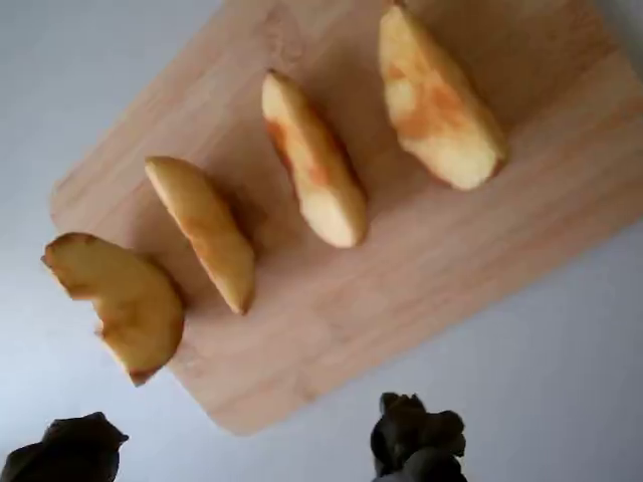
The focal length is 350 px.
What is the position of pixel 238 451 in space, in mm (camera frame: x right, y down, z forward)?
(-36, 124, 232)

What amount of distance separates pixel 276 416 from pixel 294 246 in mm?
110

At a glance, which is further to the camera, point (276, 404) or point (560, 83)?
point (276, 404)

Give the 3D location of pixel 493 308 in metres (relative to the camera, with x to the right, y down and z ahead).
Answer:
(0.099, 0.022, 0.172)

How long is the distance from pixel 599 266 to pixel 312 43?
0.165 meters

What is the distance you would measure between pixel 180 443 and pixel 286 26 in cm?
25.8

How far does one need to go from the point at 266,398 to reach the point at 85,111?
0.195m

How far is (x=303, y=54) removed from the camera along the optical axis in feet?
0.538

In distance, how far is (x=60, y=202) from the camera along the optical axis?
0.210 metres

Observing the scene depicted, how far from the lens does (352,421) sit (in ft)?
0.681

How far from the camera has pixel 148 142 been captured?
189 millimetres

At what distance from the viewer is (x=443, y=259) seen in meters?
0.173

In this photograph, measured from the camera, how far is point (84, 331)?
23.5 cm

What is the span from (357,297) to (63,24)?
0.217m

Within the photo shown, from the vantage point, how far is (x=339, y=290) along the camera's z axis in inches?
7.44

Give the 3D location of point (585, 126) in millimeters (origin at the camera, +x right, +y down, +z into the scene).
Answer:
(124, -59, 147)

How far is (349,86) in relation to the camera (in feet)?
0.536

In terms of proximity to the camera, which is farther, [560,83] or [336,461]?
[336,461]

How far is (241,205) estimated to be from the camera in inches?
7.39

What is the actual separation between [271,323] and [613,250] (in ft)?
0.549
